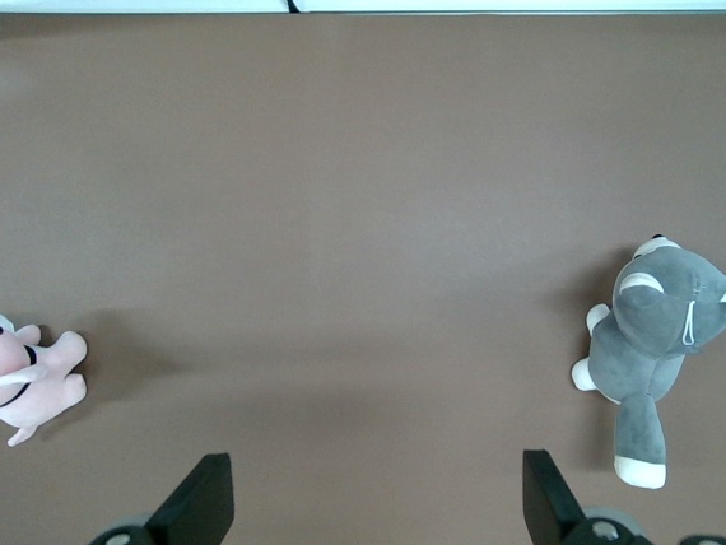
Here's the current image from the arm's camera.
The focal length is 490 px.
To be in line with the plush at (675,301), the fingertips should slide 0.276 metres to the right.
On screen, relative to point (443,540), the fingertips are higher.
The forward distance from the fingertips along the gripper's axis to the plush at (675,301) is 0.320 metres.
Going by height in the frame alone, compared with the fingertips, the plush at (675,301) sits higher.
